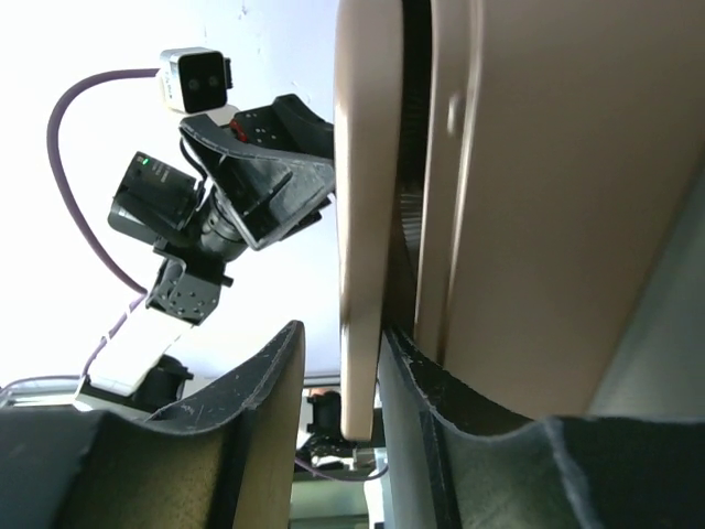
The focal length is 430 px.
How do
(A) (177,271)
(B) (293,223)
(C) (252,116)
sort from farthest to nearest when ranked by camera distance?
(A) (177,271) → (C) (252,116) → (B) (293,223)

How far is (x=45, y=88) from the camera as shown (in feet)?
2.134

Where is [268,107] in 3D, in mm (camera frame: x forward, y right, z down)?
(354, -69, -132)

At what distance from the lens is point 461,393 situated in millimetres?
84

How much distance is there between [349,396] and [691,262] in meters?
0.110

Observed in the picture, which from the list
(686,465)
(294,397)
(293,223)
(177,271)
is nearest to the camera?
(686,465)

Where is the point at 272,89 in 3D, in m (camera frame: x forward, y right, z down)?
(0.671, -0.125, -0.278)

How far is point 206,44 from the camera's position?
0.626 meters

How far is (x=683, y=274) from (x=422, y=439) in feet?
0.242

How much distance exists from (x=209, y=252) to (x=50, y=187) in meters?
0.546

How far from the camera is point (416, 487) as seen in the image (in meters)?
0.072

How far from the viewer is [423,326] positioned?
0.408 ft

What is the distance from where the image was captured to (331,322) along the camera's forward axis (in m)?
0.996

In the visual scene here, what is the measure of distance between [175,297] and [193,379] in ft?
0.893

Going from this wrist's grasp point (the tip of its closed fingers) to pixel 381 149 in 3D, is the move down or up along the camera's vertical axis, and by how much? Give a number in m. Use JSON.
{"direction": "up", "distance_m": 0.047}

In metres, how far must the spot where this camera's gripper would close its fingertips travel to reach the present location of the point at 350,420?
0.043

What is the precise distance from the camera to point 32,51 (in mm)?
618

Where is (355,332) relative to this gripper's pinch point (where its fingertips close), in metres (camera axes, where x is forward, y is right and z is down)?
(-0.014, 0.005, 0.000)

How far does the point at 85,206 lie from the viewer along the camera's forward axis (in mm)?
773

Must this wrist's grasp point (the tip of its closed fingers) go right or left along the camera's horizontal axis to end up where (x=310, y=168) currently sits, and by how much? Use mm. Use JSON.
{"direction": "left", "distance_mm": 22}

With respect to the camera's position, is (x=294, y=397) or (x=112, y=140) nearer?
(x=294, y=397)

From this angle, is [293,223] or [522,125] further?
[293,223]

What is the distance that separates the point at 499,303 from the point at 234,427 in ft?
0.263

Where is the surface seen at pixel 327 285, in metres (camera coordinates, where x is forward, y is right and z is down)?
(0.927, -0.053, 0.038)

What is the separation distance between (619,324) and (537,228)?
0.141 ft

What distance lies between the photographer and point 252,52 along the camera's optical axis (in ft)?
2.087

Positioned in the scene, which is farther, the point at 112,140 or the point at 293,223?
the point at 112,140
